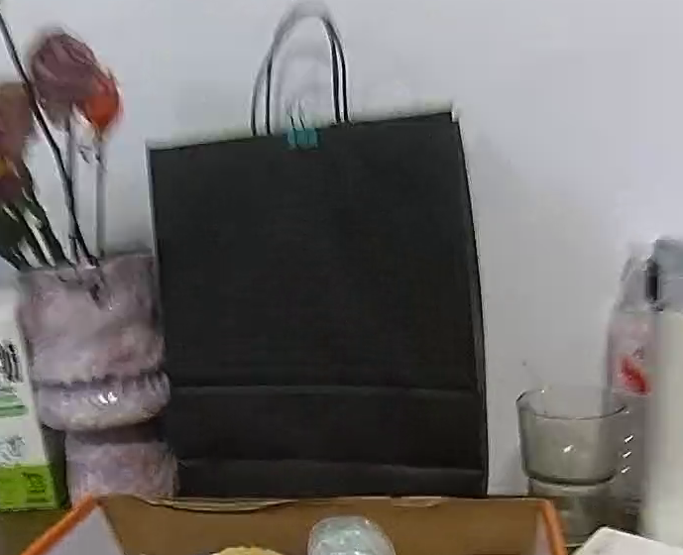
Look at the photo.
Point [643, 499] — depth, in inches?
~19.5 in

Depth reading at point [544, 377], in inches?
~24.9 in

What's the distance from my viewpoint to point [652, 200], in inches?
~23.3 in

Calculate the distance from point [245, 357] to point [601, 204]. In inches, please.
~12.9 in

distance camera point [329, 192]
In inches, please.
~21.8 in

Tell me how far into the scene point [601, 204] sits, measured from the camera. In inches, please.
~23.8 in

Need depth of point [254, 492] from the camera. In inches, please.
~23.2 in

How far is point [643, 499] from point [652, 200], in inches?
~9.7 in

